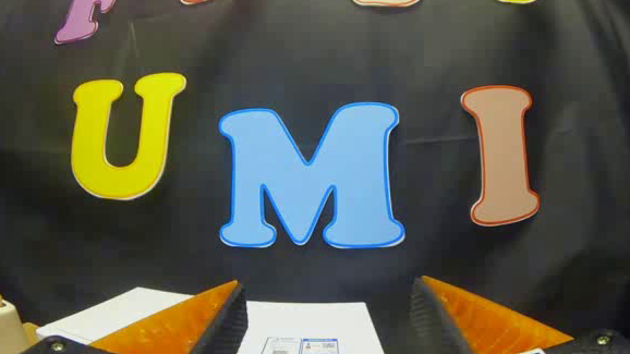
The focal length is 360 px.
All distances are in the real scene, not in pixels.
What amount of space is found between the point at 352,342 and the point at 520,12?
2.580ft

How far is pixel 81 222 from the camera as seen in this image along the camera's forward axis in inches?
26.27

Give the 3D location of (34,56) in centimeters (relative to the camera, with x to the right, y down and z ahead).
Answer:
(-80.2, -35.7, 71.5)

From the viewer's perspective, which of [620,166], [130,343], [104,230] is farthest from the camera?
[104,230]

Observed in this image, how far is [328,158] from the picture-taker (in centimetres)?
62.6

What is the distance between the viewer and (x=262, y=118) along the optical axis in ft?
2.133

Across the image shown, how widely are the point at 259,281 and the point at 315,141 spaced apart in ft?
1.027

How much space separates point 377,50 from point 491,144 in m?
0.297

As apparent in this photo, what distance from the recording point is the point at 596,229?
1.730ft

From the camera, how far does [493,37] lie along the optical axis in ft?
2.000

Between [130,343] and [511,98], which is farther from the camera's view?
[511,98]

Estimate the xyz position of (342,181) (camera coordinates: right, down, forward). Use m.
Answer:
(0.048, 0.009, 0.619)

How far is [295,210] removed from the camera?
0.626 meters

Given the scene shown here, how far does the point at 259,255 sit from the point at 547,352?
23.35 inches

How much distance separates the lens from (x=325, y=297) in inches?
23.91

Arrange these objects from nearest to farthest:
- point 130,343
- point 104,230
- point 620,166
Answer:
point 130,343
point 620,166
point 104,230

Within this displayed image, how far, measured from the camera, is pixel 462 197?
590 millimetres

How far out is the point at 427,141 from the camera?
605mm

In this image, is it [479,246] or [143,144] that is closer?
[479,246]

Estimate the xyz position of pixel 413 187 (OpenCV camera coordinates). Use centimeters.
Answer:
(17.0, 2.4, 60.2)

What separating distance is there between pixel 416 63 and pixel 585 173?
1.380ft

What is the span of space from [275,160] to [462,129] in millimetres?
345

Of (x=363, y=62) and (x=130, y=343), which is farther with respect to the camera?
(x=363, y=62)
